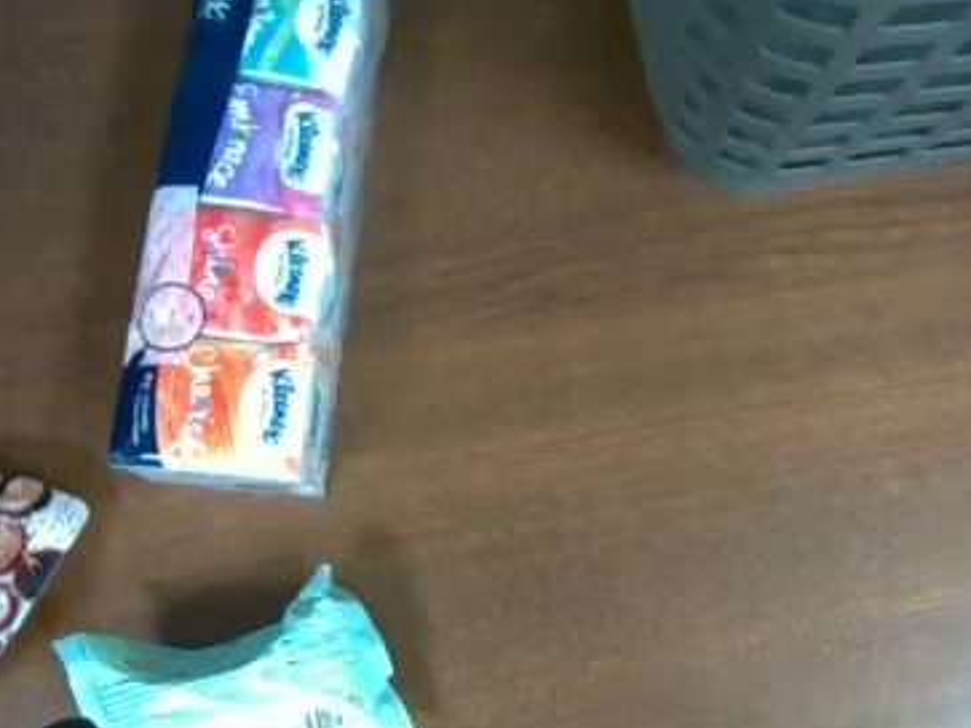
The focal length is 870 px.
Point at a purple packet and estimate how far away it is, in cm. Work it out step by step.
Pixel: (274, 167)
Opposite edges: (265, 210), (286, 88)
Span in pixels = √((286 − 265)² + (210 − 88)²) = 124 px
True span ≈ 5.2 cm
Depth = focal length × true span / span in pixels = 870 × 5.2 / 124 = 36.5 cm
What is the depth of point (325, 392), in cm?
35.9
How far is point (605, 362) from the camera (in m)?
0.402
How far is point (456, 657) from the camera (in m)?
0.376
